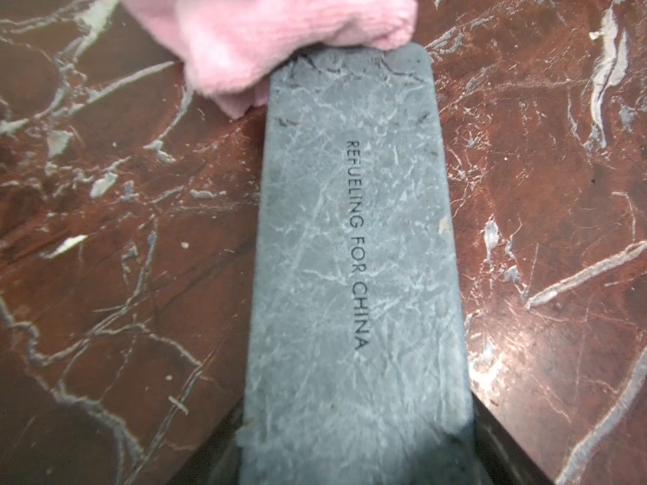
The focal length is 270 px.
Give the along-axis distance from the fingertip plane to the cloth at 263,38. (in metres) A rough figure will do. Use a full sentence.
The forward distance from the fingertips along the tool axis to the cloth at 263,38 is 0.06 metres.

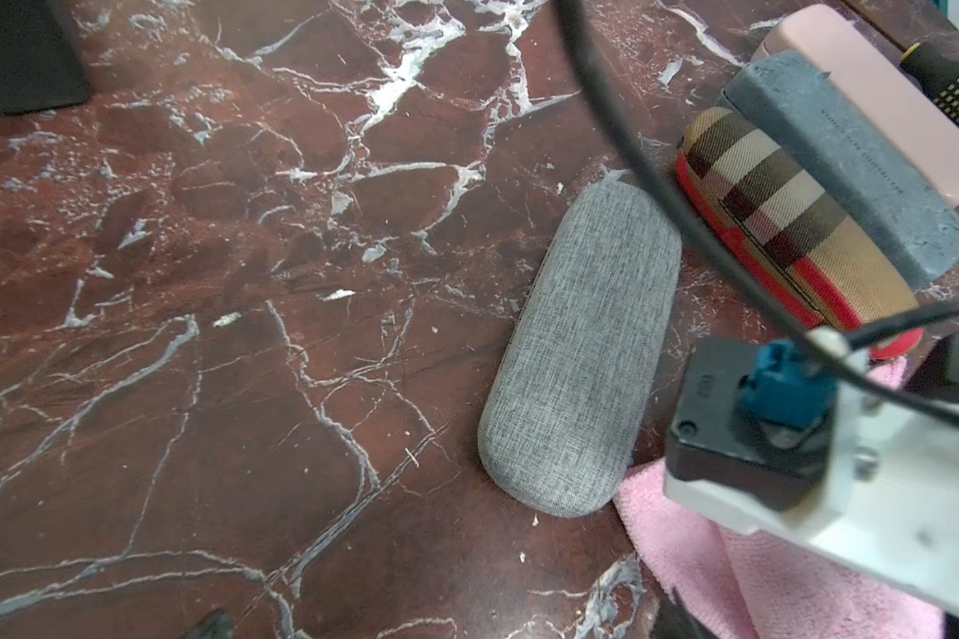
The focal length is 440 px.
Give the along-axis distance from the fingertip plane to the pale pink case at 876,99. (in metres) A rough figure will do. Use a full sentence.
The forward distance from the fingertips along the tool axis to the pale pink case at 876,99 is 0.28 metres.

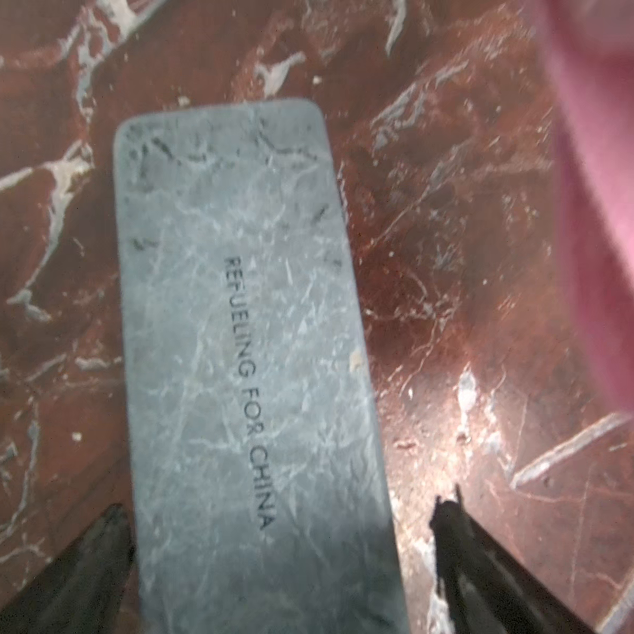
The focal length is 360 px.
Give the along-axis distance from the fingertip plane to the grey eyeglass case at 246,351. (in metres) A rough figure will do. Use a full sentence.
The forward distance from the fingertips along the tool axis to the grey eyeglass case at 246,351 is 0.02 metres.

